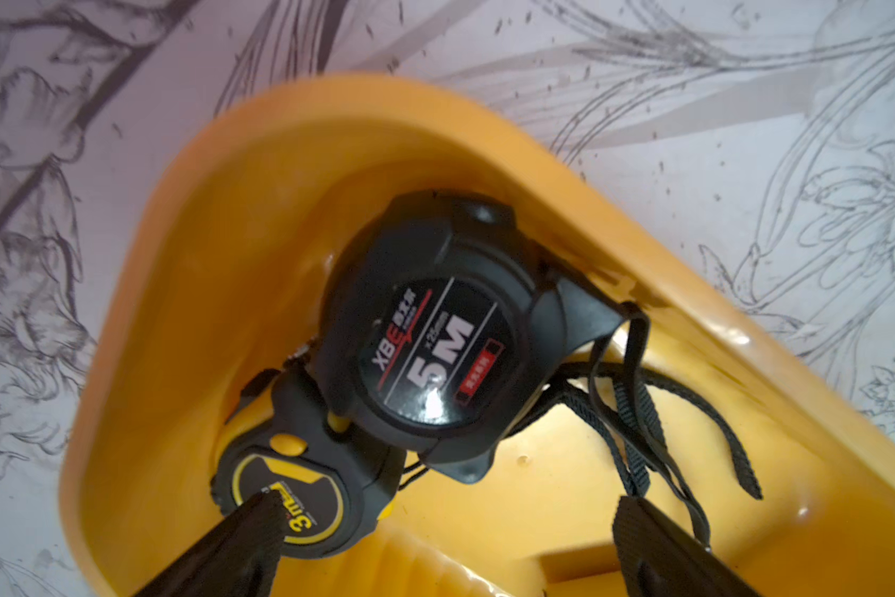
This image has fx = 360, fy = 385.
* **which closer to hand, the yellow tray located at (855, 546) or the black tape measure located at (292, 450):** the black tape measure
